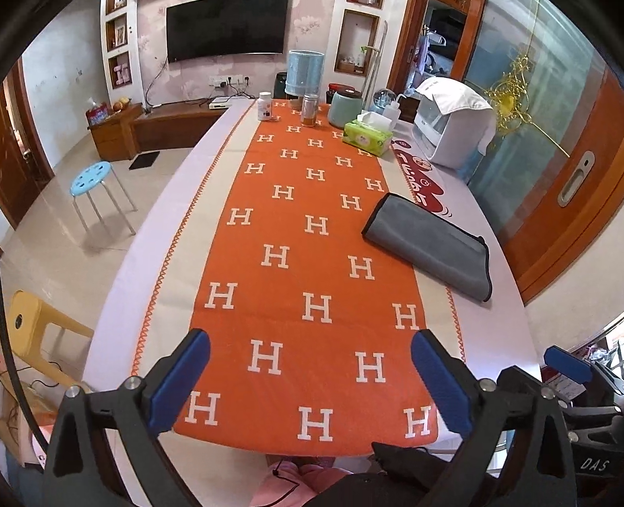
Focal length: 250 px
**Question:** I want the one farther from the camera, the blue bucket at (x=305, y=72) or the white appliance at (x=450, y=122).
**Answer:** blue bucket

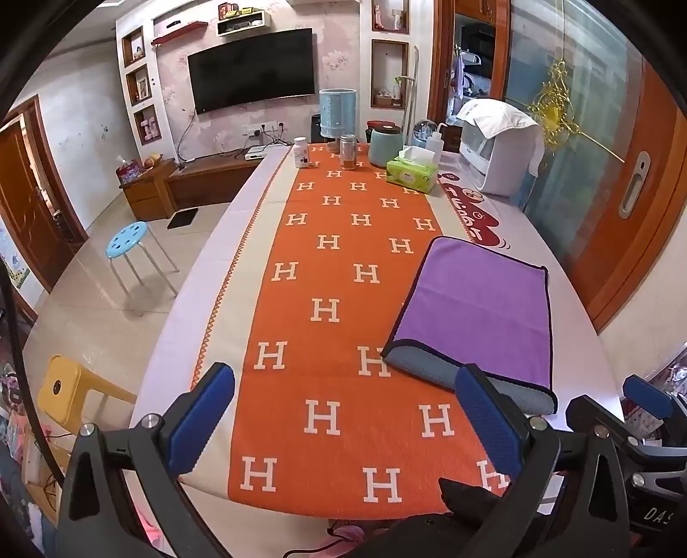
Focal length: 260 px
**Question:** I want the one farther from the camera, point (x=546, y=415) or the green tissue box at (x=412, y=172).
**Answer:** green tissue box at (x=412, y=172)

